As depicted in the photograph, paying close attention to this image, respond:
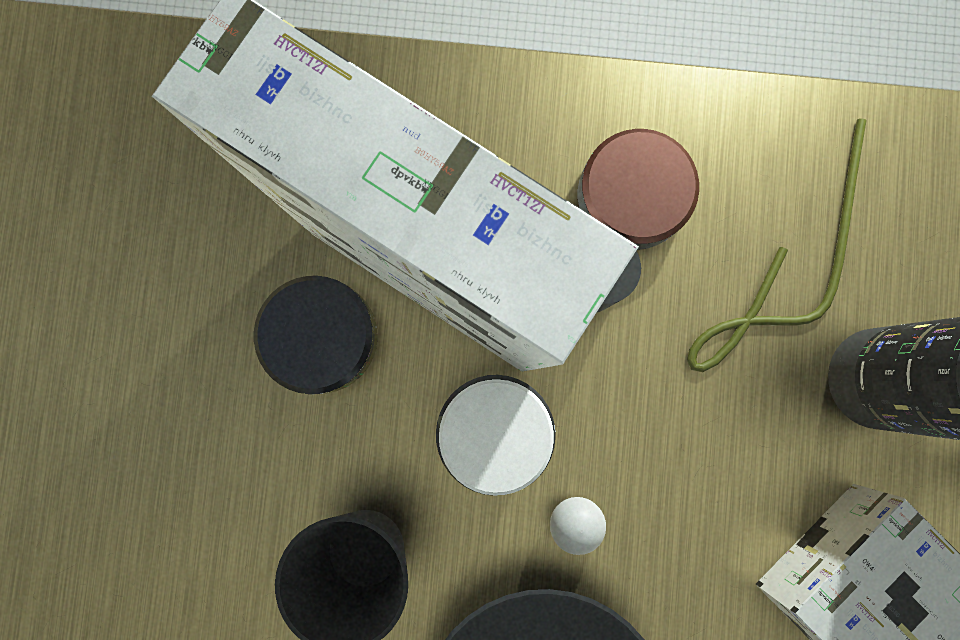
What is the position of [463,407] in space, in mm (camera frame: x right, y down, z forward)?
(-10, 51, 429)

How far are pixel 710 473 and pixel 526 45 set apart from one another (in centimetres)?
96.9

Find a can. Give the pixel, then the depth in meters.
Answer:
(315,335), 0.524 meters

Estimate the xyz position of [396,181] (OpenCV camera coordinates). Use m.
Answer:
(-0.032, -0.053, 0.284)

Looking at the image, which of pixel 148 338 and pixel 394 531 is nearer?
pixel 394 531

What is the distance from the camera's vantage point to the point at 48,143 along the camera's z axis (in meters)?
0.57

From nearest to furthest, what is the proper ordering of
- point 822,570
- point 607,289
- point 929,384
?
point 607,289
point 929,384
point 822,570

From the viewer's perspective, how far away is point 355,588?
1.757ft

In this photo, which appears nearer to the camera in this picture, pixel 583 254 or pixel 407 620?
pixel 583 254

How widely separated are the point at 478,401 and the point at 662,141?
245 mm

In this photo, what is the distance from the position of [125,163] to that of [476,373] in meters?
0.32

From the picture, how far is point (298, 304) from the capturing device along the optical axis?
526 millimetres

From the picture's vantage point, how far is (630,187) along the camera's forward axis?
1.747ft

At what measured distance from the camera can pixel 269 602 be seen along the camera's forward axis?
54.4 centimetres

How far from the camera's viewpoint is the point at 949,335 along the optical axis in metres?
0.43

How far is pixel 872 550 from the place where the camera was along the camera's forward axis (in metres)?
0.48

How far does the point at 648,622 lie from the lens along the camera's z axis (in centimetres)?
54.2

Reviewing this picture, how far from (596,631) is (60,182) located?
52.3cm
